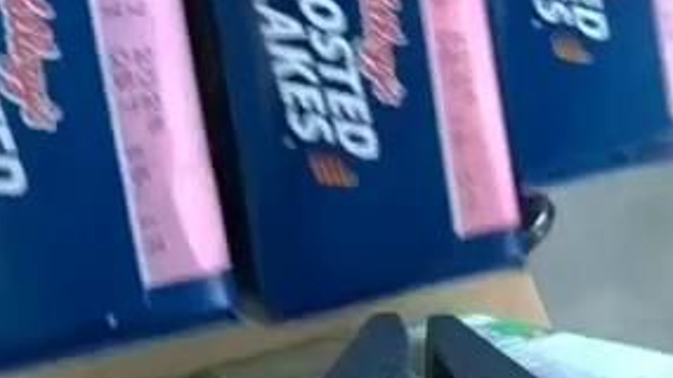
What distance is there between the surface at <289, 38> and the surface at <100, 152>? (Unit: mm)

29 millimeters

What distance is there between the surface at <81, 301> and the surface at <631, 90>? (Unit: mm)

88 millimeters

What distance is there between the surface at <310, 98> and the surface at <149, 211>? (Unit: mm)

26 millimeters

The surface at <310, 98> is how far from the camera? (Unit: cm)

10.3 centimeters

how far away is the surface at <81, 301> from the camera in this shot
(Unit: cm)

9.0 centimeters

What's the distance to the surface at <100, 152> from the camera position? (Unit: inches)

3.6 inches

